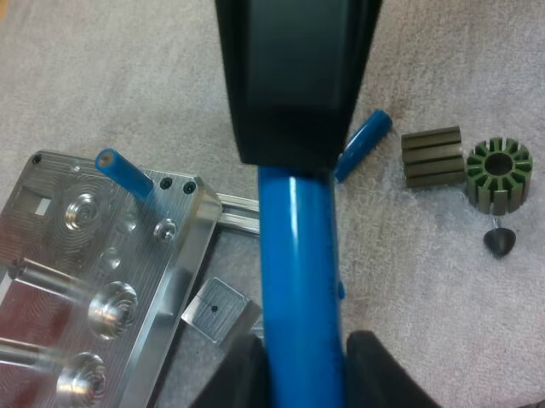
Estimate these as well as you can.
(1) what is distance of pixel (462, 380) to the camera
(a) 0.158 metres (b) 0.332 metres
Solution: b
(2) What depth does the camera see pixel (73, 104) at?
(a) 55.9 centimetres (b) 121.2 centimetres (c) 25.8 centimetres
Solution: a
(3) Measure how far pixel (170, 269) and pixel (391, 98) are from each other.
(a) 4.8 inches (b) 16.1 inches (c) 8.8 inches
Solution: c
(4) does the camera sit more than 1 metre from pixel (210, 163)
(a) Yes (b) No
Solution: b
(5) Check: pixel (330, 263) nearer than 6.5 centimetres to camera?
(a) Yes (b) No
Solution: b
